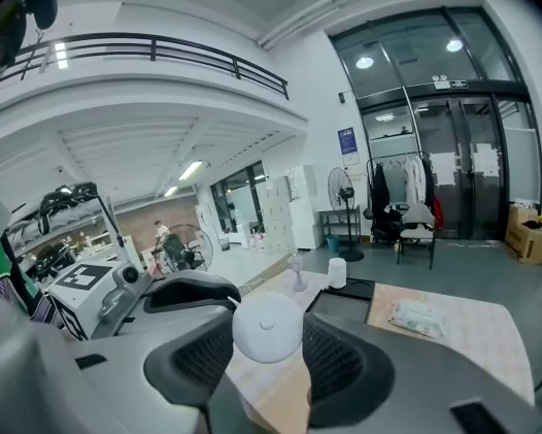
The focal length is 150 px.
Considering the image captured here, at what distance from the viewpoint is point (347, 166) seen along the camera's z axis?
9.014 ft

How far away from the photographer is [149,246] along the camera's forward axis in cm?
507.6

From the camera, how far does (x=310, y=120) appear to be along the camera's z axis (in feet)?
9.755

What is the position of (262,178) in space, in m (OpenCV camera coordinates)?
(-0.255, -1.133, 4.618)

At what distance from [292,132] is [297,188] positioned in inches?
44.02

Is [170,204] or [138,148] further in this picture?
[170,204]

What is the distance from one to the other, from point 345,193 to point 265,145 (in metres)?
2.467

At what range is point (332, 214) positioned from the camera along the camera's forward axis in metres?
3.070

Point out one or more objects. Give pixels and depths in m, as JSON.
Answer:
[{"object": "round white tape measure", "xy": [266, 328], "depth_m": 0.078}]

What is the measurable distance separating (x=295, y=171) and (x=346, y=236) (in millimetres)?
1654

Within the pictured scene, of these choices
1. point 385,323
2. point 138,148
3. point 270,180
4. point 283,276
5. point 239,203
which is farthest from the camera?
point 239,203

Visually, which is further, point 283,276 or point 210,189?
point 210,189

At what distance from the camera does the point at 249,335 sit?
0.251 feet

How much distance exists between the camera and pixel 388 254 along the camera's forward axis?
7.047 ft

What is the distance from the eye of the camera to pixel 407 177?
6.751 ft

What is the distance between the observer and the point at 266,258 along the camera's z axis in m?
3.732

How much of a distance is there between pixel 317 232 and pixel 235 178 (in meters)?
3.552

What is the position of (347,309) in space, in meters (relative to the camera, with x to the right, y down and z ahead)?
(0.269, 0.313, 0.450)
